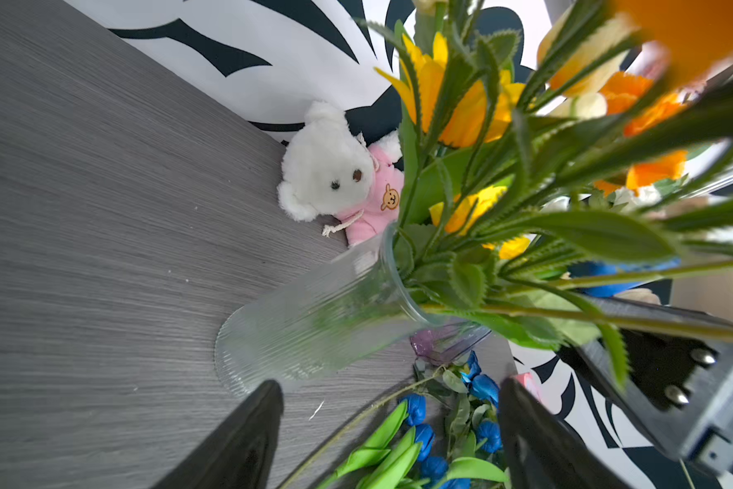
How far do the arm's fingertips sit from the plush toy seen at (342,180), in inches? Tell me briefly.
11.5 inches.
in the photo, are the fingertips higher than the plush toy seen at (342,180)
No.
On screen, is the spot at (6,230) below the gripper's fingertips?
No.
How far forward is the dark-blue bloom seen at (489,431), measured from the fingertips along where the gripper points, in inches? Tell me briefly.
Something like 7.4 inches.
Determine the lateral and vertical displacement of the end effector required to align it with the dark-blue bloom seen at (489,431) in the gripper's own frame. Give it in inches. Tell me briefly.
6.2 inches right and 13.5 inches down in the tool frame.
